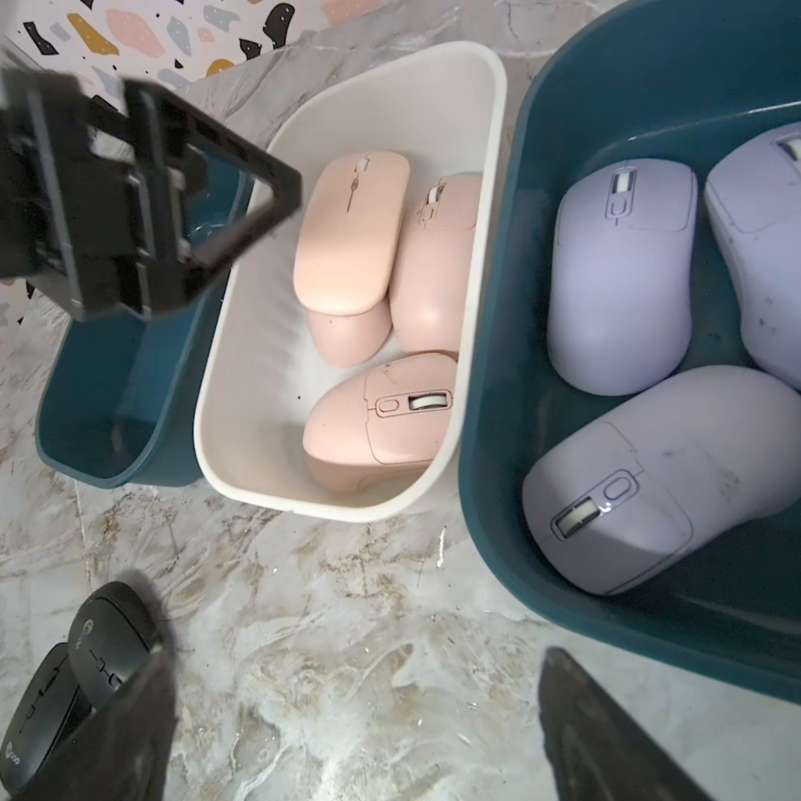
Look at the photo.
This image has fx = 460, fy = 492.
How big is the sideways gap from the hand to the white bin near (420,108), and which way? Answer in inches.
1.4 to the right
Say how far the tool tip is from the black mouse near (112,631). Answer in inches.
11.3
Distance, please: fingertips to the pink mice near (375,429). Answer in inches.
5.9
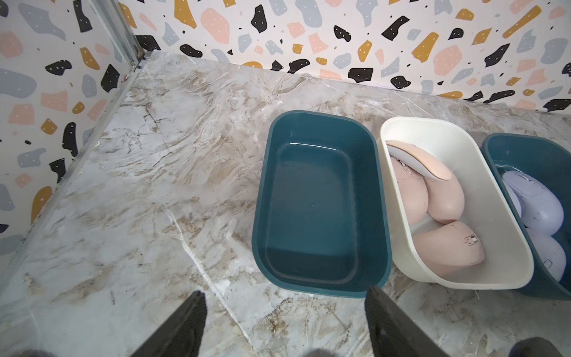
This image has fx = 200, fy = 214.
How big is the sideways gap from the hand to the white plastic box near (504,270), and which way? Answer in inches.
11.3 to the right
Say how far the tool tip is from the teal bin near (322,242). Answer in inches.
8.1
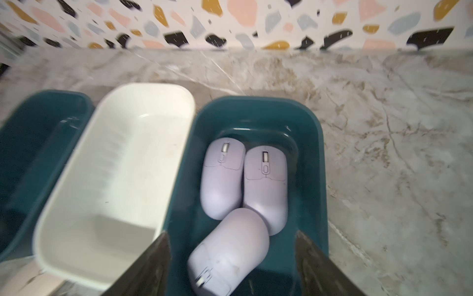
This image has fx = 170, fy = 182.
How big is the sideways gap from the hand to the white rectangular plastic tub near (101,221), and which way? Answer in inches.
8.0 to the left
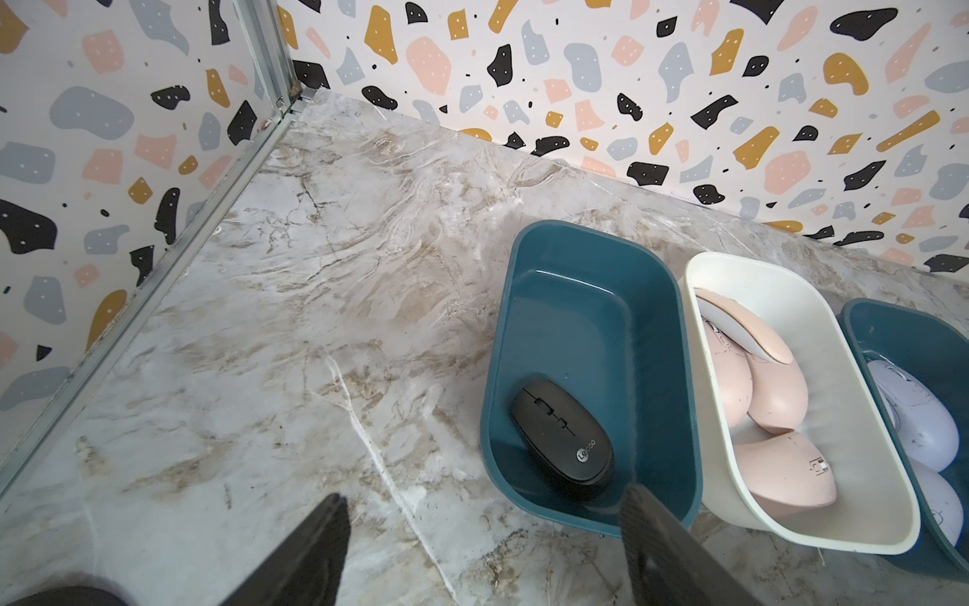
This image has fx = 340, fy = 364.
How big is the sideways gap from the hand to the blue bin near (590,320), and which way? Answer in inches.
4.7 to the right
